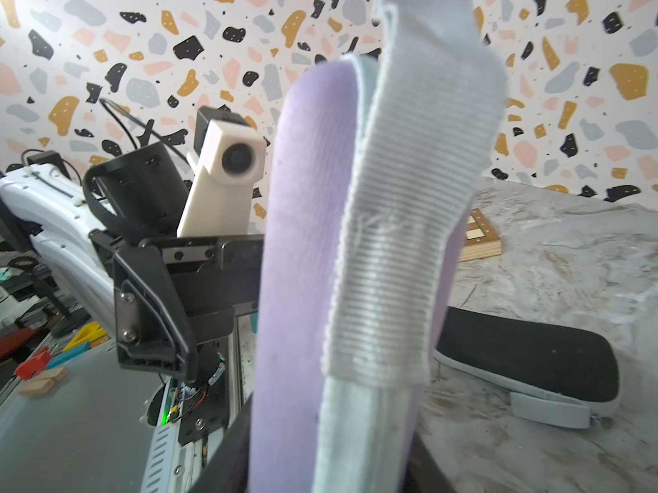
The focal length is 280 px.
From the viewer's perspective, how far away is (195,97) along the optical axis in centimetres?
59.2

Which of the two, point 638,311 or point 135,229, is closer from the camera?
point 135,229

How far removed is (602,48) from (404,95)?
0.66 meters

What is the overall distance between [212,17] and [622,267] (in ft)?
2.67

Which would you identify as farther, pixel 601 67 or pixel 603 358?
pixel 601 67

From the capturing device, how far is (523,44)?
561 millimetres

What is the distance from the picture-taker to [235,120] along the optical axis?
0.16m

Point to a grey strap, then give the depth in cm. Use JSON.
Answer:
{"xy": [399, 213], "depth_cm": 5.2}

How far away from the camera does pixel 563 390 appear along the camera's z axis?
26.3cm

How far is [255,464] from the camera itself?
2.37 inches

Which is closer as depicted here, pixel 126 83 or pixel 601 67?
pixel 601 67

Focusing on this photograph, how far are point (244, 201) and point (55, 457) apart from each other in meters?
0.56

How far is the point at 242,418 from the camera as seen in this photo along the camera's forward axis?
7.8cm

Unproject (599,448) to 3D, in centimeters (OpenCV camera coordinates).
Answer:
(23.8, 16.6, 25.3)

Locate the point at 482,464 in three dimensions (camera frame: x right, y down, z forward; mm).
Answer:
(144, 192, 268)

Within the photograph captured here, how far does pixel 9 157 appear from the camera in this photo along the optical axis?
0.52 metres

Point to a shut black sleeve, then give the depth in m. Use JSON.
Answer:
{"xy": [529, 358], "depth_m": 0.292}

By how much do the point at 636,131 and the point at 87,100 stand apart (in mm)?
992

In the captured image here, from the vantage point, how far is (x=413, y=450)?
2.56 inches
